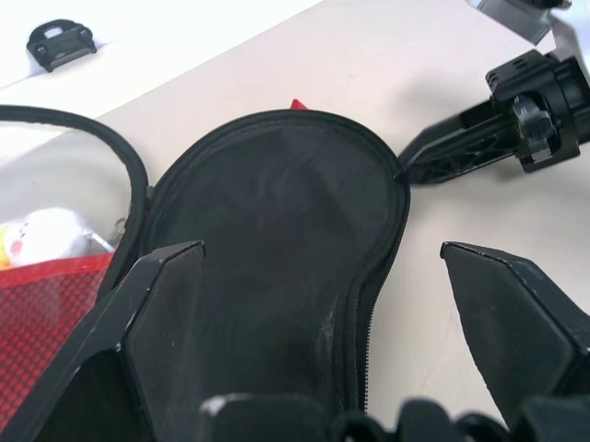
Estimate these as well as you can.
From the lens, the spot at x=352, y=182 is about 25.7 cm away.
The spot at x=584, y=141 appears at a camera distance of 19.7 cm.
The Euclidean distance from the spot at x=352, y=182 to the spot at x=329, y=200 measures 2.3 cm.
